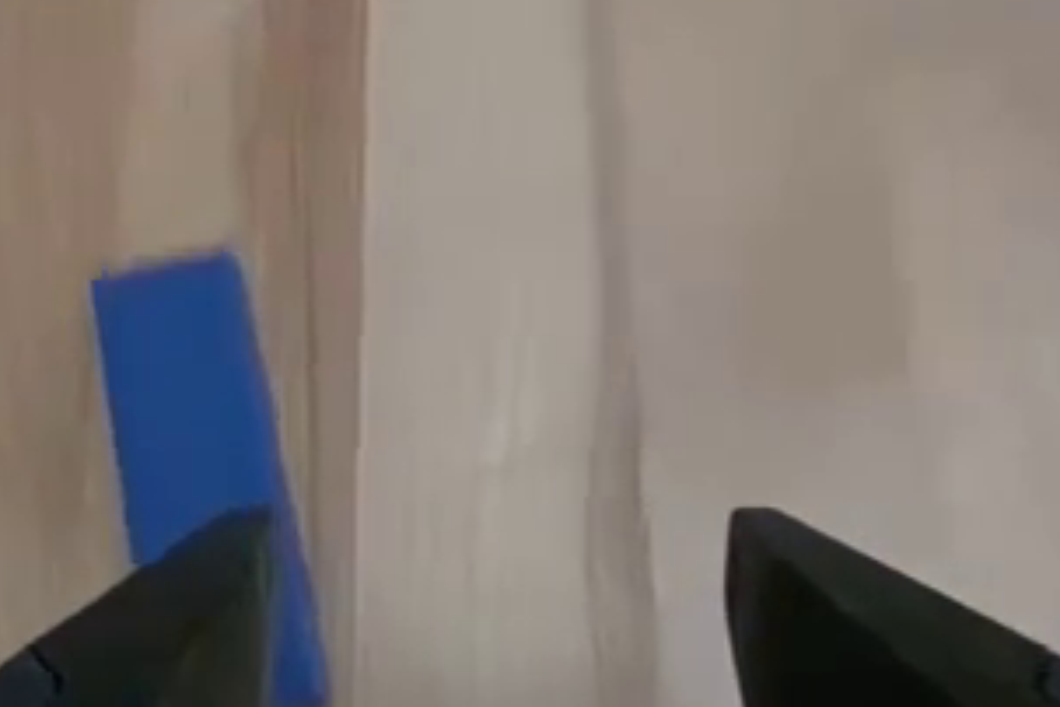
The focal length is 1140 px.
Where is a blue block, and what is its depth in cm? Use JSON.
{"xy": [183, 362], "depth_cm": 18.4}
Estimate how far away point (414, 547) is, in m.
0.185
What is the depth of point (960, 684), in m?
0.069
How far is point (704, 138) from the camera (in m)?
0.207
